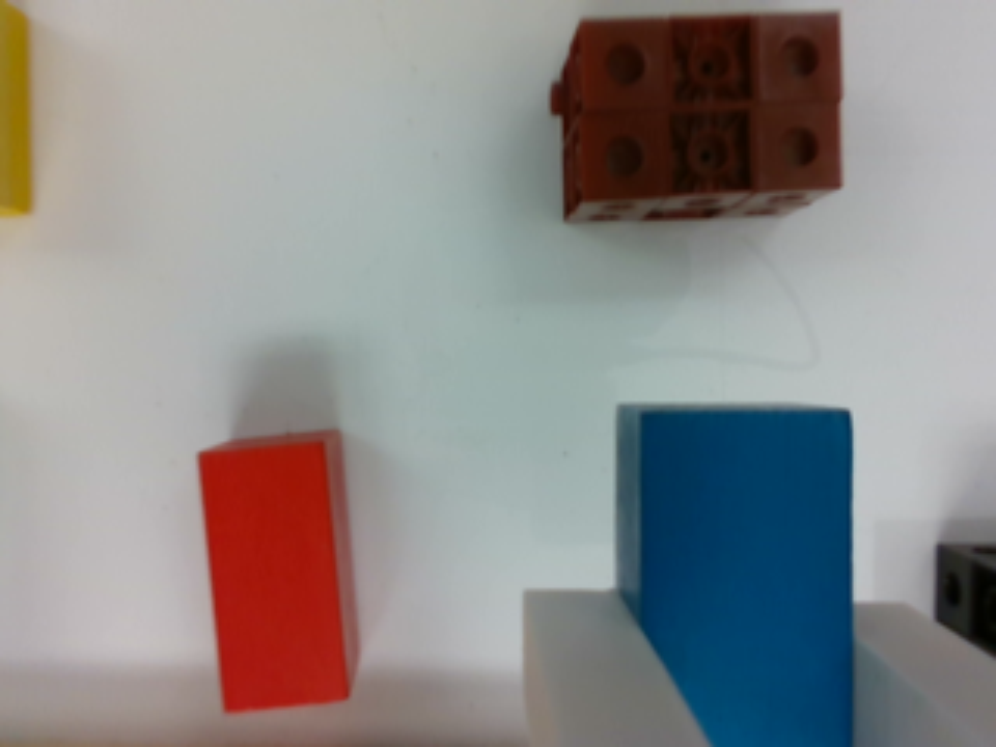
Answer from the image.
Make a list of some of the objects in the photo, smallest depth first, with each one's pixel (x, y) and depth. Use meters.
- red block: [708, 116], 0.209 m
- red block: [275, 508], 0.217 m
- yellow block: [14, 26], 0.231 m

